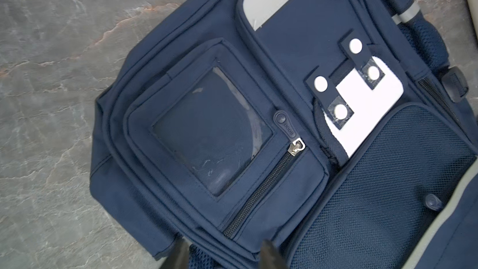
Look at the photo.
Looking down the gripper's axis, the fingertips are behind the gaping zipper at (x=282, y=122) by 10.0 centimeters.
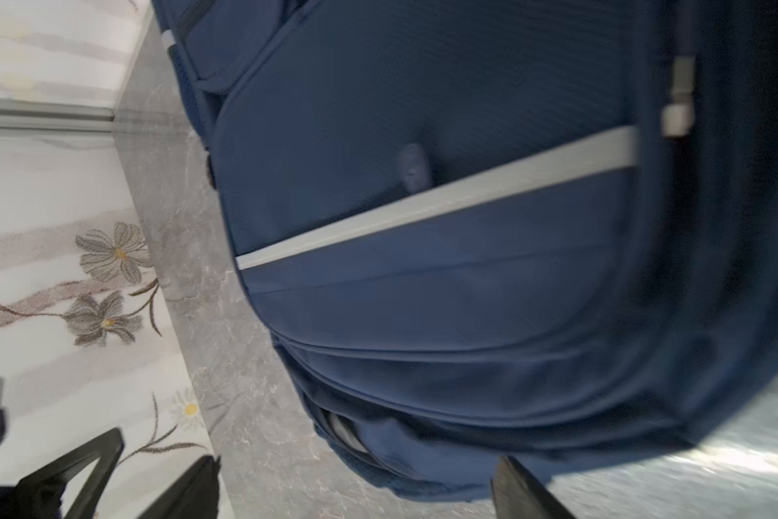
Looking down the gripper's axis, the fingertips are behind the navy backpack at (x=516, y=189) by 4.2 centimeters.
